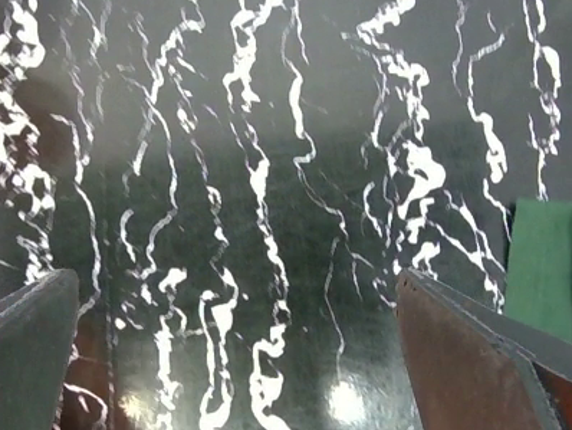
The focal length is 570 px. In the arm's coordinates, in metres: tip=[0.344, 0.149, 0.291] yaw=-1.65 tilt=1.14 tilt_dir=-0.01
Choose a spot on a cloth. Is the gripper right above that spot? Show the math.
Cloth: at (551, 249)
Where the gripper would land: (298, 333)
Gap right in the picture ≈ 0.177 m
Gap up in the picture ≈ 0.052 m
Picture right, in the arm's axes = (cos(yaw), sin(yaw)) = (cos(-1.65), sin(-1.65)) = (-0.079, -0.997)
Picture up, in the arm's axes = (-sin(yaw), cos(yaw)) = (0.997, -0.079)
Move = gap right × picture right + gap up × picture up = 0.177 × (-0.079, -0.997) + 0.052 × (0.997, -0.079) = (0.038, -0.181) m
Target = tip + move = (0.344, 0.149) + (0.038, -0.181) = (0.382, -0.032) m
Distance to move = √(0.038² + (-0.181)²) = 0.185 m
Lined up (within 0.02 m)? 0.185 ≥ 0.02, so no
